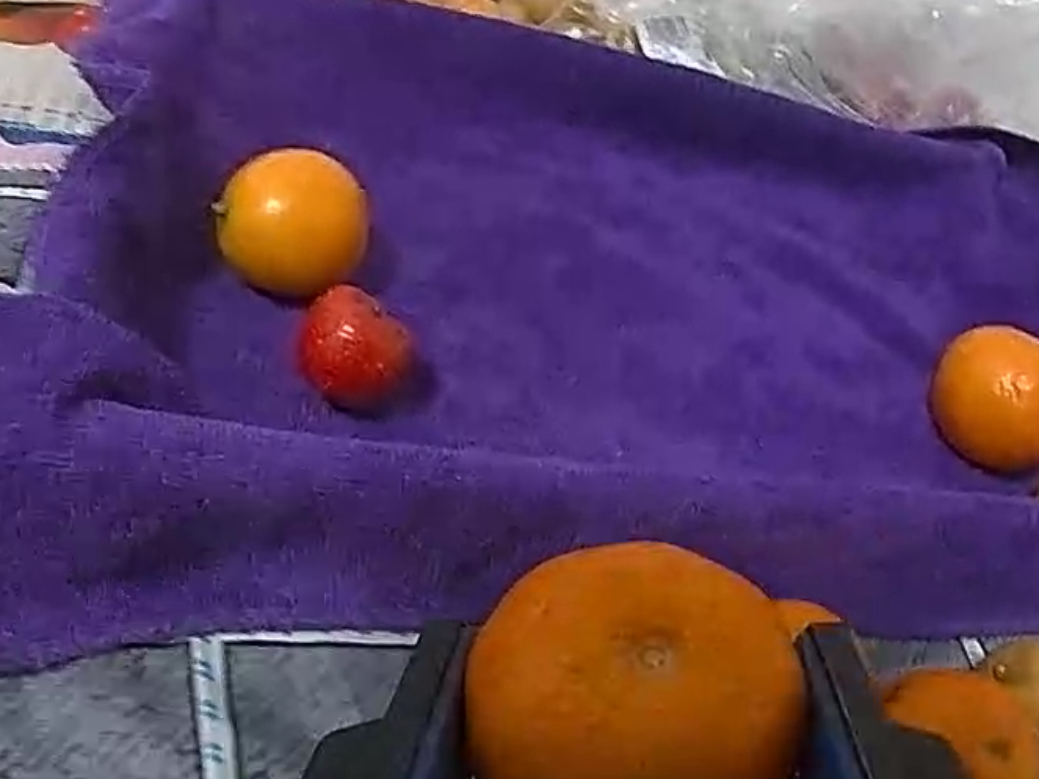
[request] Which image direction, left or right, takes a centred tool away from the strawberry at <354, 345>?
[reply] Right
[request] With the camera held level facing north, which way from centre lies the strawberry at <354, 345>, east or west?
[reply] West
